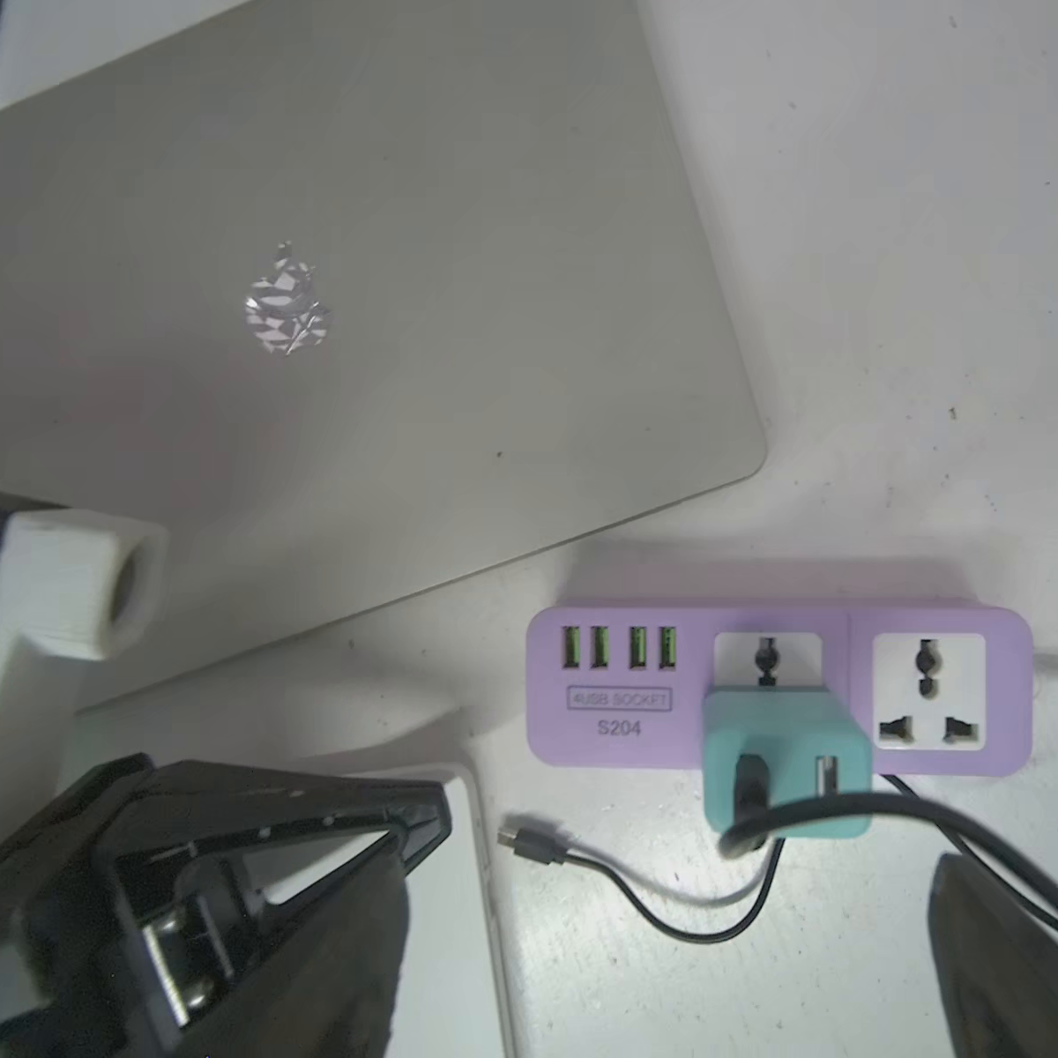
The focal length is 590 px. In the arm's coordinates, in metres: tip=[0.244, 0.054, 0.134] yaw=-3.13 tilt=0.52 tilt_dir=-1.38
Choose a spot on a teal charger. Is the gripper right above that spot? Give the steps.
Teal charger: pixel (785, 763)
Going straight down, the gripper lands at: (648, 734)
Error right in the image ≈ 0.033 m
Error up in the image ≈ 0.006 m, ignoring height (the point only appears below the landing spot because of the viewpoint)
Image right, in the arm's axes = (cos(yaw), sin(yaw)) = (cos(-3.13), sin(-3.13)) = (-1.000, -0.012)
Image up, in the arm's axes = (-sin(yaw), cos(yaw)) = (0.012, -1.000)
Move = error right × image right + error up × image up = 0.033 × (-1.000, -0.012) + 0.006 × (0.012, -1.000) = (-0.033, -0.006) m
Goal = tip + move = (0.244, 0.054) + (-0.033, -0.006) = (0.211, 0.048) m
Distance to move = √((-0.033)² + (-0.006)²) = 0.034 m
Lined up (within 0.02 m)? 0.034 ≥ 0.02, so no
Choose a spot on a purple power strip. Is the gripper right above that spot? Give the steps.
Purple power strip: pixel (619, 682)
Going straight down, the gripper lands at: (648, 734)
Error right in the image ≈ -0.009 m
Error up in the image ≈ 0.014 m
Image right, in the arm's axes = (cos(yaw), sin(yaw)) = (cos(-3.13), sin(-3.13)) = (-1.000, -0.012)
Image up, in the arm's axes = (-sin(yaw), cos(yaw)) = (0.012, -1.000)
Move = error right × image right + error up × image up = -0.009 × (-1.000, -0.012) + 0.014 × (0.012, -1.000) = (0.009, -0.014) m
Goal = tip + move = (0.244, 0.054) + (0.009, -0.014) = (0.253, 0.040) m
Distance to move = √(0.009² + (-0.014)²) = 0.017 m
Lined up (within 0.02 m)? 0.017 < 0.02, so yes
